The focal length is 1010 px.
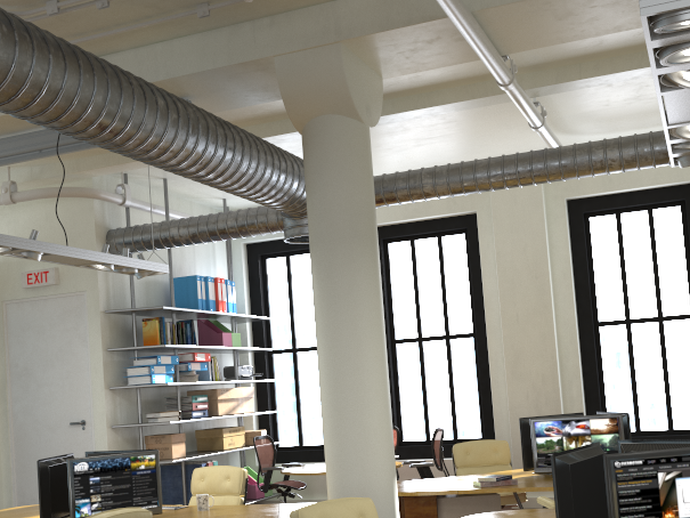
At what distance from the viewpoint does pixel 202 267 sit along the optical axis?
14169 millimetres

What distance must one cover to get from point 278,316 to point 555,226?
8.14 metres

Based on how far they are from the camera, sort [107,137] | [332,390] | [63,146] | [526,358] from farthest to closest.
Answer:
[526,358] > [63,146] > [332,390] > [107,137]

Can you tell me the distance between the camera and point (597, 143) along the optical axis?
950 cm

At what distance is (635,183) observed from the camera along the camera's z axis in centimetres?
1334

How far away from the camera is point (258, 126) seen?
10.5 metres

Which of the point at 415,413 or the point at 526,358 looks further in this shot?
the point at 415,413

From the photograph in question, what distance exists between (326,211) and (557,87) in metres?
3.15

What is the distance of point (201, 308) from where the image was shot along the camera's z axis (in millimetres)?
12875

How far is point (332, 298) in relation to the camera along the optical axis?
7459 mm

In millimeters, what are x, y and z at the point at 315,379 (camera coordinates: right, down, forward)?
(-611, 2432, 20362)

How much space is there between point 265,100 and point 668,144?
3794mm

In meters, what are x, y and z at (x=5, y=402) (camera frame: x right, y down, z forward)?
(-4.12, 1.73, 11.83)

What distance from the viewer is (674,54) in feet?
13.4

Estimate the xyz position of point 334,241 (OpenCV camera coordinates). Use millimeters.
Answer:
(-85, -127, 7494)

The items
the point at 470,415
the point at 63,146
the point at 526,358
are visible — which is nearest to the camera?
the point at 63,146

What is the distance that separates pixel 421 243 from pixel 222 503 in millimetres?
12036

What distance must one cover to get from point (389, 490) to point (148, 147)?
2990 mm

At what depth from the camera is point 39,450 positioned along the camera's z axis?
11.6m

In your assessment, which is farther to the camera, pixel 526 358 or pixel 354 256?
pixel 526 358

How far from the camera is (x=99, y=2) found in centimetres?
681

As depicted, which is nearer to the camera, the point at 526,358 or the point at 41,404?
the point at 41,404

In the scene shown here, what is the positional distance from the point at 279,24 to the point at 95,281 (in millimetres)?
5126
